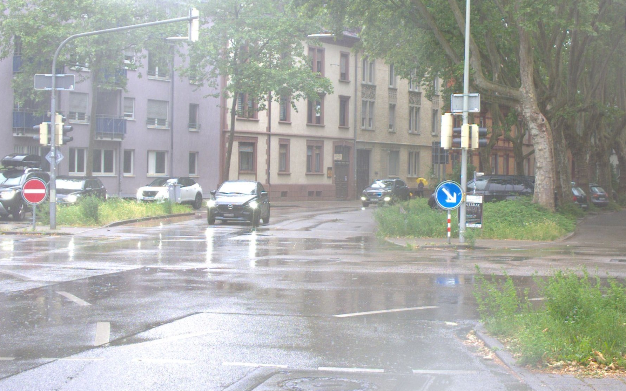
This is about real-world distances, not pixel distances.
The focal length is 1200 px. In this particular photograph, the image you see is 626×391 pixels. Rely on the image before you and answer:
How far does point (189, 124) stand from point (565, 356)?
60.9m

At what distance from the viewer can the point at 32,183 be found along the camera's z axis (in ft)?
97.7

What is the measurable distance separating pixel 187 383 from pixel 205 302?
463cm

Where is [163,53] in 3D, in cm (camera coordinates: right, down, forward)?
(-701, -662, 5652)

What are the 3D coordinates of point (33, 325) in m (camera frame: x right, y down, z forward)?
(-6.91, 3.19, 29.72)

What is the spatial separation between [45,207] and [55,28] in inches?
709

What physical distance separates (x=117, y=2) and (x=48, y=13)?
323 cm

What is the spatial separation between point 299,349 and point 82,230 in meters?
22.6

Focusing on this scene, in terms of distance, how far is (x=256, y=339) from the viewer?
10742 mm

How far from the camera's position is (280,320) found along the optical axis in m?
12.0

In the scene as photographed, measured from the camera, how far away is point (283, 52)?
68.3 meters

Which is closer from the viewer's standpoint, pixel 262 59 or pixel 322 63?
pixel 262 59

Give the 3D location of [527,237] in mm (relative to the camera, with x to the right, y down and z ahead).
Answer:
(5653, 1109, 31702)

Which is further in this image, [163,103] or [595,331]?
[163,103]

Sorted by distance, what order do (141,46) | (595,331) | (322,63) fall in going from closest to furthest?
(595,331), (141,46), (322,63)

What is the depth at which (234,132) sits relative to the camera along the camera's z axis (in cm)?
7318

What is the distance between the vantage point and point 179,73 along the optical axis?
5620cm

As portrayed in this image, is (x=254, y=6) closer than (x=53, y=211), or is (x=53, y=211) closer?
(x=53, y=211)

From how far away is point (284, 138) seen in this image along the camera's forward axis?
77.9 metres

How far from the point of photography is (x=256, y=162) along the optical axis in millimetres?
76475

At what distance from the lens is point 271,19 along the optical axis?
63.6 m

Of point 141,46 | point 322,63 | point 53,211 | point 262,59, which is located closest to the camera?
point 53,211

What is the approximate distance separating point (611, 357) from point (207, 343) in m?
3.47
